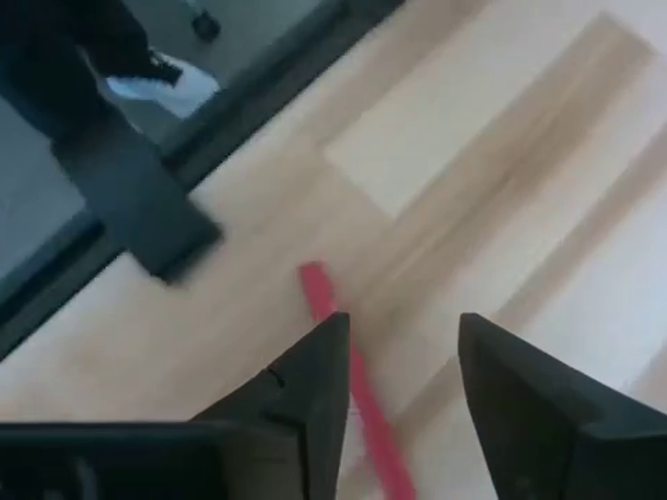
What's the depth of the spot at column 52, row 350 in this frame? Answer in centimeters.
Depth: 14.4 centimeters.
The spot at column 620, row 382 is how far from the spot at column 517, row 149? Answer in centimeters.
Best guess: 8.0 centimeters.
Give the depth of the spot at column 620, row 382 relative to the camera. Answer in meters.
It's about 0.129 meters away.
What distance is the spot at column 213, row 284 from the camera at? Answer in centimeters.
14.5 centimeters, roughly.
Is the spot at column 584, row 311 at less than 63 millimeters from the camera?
no
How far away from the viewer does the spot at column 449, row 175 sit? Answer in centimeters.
Looks like 14.8 centimeters.
